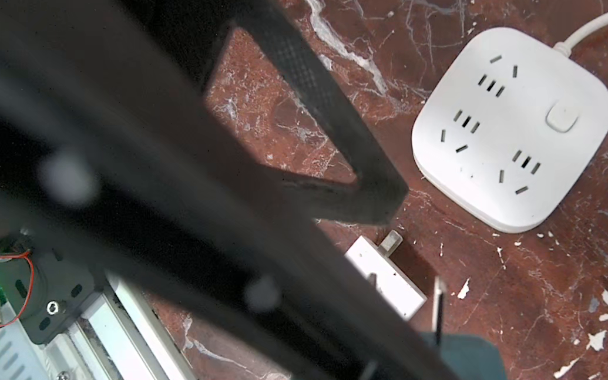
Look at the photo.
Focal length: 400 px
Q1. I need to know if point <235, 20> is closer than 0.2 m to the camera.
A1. yes

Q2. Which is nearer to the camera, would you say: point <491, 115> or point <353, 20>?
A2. point <491, 115>

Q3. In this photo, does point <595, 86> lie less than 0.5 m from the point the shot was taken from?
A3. yes

